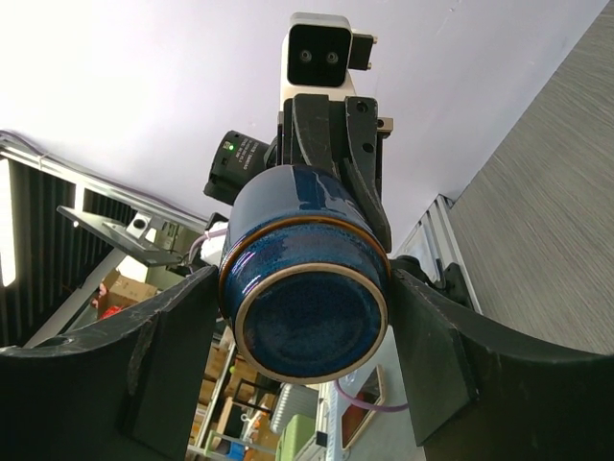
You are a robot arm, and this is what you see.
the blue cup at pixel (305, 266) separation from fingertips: 4.1 centimetres
